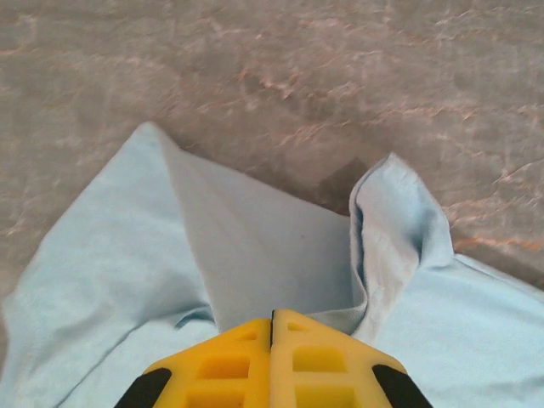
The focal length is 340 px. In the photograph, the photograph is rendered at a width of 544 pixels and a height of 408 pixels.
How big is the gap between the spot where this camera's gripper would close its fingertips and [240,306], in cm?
15.6

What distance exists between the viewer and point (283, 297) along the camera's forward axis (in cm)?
24.3

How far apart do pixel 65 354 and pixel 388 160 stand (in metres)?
0.272

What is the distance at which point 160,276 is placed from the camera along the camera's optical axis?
240 millimetres

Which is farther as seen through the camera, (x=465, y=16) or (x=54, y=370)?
(x=54, y=370)

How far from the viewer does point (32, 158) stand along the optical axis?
0.229 meters

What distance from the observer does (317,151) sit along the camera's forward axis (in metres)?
0.231

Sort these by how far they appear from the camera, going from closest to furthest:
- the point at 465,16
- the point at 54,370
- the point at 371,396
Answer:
the point at 371,396 < the point at 465,16 < the point at 54,370

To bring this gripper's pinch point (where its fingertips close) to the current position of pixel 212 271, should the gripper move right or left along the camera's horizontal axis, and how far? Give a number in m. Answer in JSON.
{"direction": "left", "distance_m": 0.041}

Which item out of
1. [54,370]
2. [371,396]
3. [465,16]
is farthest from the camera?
[54,370]

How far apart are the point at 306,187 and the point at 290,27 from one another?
10.7 cm

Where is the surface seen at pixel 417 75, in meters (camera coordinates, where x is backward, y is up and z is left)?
(-0.226, 0.088, -0.102)

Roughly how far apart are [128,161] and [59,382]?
176 mm

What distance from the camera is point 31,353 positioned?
24.6 centimetres

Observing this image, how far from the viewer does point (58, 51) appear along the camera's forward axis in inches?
8.72

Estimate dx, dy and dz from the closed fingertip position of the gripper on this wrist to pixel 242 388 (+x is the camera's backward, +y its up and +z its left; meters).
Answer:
(0.035, 0.002, 0.006)

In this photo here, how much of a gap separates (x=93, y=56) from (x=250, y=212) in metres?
0.148

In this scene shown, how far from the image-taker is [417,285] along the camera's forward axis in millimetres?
236

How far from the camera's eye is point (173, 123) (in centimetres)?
22.8

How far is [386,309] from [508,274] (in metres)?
0.097

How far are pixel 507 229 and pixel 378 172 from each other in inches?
4.20

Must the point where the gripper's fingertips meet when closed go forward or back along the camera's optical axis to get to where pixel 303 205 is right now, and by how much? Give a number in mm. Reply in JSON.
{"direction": "forward", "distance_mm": 142}

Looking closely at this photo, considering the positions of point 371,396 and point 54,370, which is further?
point 54,370

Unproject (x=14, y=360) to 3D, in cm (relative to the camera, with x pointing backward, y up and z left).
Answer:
(-24.7, -11.6, 18.8)

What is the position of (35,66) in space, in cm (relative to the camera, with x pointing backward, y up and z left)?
(-22.2, 9.3, 15.6)

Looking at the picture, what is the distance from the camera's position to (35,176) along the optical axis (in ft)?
0.758
